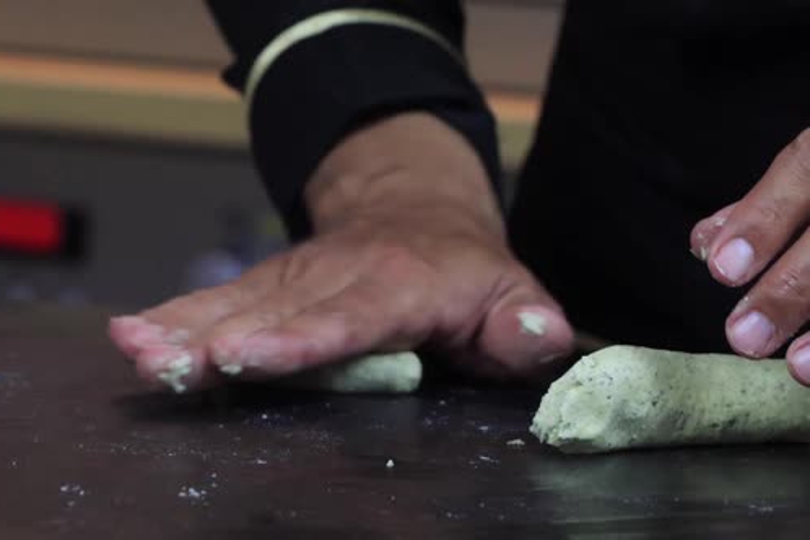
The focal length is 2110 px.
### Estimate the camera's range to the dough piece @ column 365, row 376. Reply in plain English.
Roughly 89.3 cm from the viewpoint.

